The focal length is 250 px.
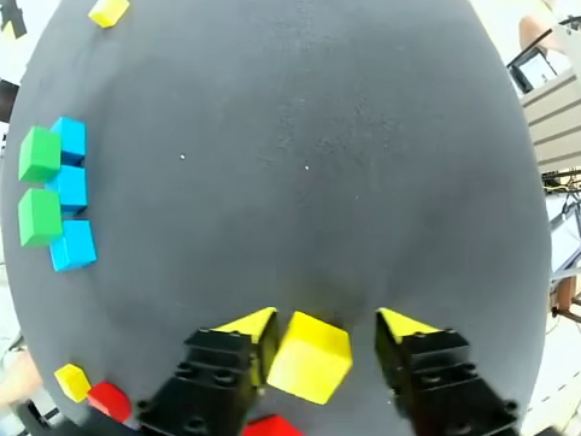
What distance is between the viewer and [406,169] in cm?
11.5

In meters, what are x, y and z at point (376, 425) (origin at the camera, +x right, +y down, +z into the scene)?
(0.049, 0.135, 0.116)

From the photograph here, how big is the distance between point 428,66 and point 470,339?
164mm

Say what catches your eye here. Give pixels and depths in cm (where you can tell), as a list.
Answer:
- dark tabletop (292, 102): 12.5 cm
- spare yellow cube (71, 379)

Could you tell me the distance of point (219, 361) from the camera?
7.4 centimetres

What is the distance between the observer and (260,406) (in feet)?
0.42

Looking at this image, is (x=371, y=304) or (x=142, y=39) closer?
(x=371, y=304)

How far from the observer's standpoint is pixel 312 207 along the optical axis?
0.403 ft

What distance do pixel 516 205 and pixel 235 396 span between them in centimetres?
16.5

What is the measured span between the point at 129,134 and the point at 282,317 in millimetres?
154

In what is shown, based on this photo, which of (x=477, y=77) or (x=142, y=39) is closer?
(x=477, y=77)

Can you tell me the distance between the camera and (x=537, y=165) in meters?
0.10

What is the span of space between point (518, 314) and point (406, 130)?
136 millimetres

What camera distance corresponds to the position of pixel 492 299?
0.347 ft

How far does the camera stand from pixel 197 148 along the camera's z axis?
134 millimetres

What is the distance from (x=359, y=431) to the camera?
118 millimetres

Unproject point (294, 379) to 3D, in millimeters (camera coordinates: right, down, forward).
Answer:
(0, 71, 96)
